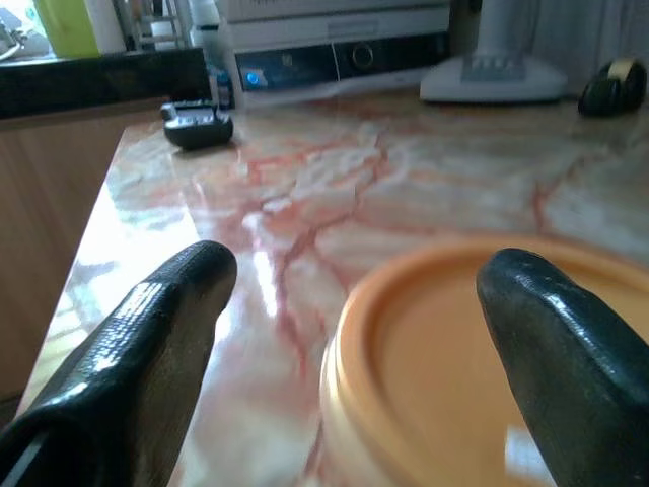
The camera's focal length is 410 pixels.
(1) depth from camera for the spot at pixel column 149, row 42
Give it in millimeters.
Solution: About 926 millimeters.
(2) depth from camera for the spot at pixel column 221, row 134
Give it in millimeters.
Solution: About 562 millimeters.
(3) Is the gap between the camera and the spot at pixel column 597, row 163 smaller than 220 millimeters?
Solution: Nope.
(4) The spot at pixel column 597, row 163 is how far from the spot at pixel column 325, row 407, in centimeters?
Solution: About 39.1 centimeters.
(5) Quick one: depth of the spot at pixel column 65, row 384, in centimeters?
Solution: About 5.6 centimeters.
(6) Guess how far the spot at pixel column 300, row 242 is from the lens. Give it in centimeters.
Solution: About 31.0 centimeters.
